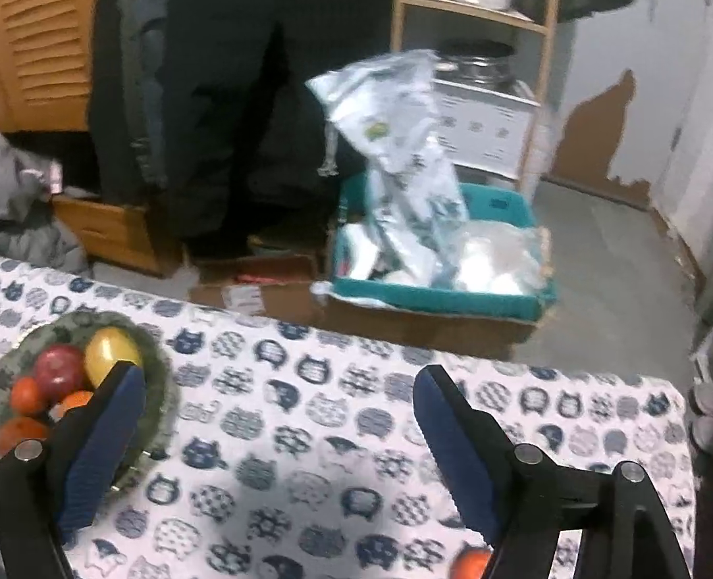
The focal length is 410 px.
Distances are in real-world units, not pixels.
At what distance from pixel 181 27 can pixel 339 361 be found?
492 mm

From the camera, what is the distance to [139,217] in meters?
0.824

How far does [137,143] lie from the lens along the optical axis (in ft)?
1.933

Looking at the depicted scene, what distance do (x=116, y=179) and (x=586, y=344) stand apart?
119.7cm

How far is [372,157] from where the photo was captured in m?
0.543

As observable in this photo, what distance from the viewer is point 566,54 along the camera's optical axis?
84.2 centimetres

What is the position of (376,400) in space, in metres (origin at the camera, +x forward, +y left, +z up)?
(0.422, -0.024, -0.117)

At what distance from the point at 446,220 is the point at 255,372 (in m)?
0.392

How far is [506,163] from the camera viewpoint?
0.744m

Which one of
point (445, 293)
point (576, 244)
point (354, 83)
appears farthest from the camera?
point (576, 244)

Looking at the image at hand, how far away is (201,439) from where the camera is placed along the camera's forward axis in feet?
1.158

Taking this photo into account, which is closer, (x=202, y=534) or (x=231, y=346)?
(x=202, y=534)

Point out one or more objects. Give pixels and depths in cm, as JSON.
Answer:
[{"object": "small orange", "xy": [470, 570], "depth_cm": 28.3}]

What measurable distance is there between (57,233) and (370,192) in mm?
837

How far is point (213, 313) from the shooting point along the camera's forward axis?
1.518 feet

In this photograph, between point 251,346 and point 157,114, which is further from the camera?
point 157,114

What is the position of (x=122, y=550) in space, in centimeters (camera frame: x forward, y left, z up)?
(26.7, 19.5, -24.5)

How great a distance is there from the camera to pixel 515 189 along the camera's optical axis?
0.779 metres
